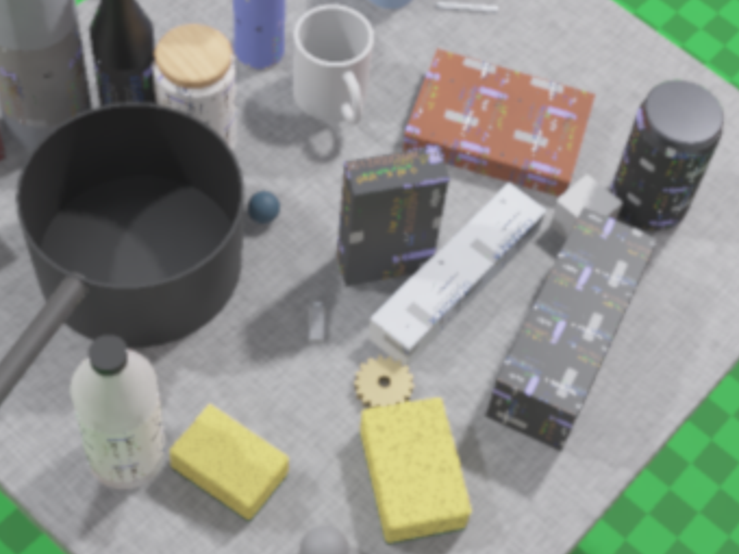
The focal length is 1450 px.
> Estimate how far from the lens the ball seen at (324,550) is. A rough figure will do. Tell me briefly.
Close to 4 feet.
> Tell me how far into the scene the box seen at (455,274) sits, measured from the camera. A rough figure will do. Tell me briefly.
It's about 5 feet away.
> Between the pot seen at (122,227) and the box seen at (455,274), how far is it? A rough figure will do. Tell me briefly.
About 1 foot, straight-line.
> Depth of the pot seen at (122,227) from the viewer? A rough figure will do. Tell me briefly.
Its depth is about 5 feet.
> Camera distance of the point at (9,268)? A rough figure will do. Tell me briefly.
It's roughly 5 feet from the lens.
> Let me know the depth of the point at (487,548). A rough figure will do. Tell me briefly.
The depth is 4 feet.
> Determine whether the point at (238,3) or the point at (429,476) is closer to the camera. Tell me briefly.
The point at (429,476) is nearer the lens.
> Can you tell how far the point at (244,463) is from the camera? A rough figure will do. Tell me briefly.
The camera is 4 feet from the point at (244,463).
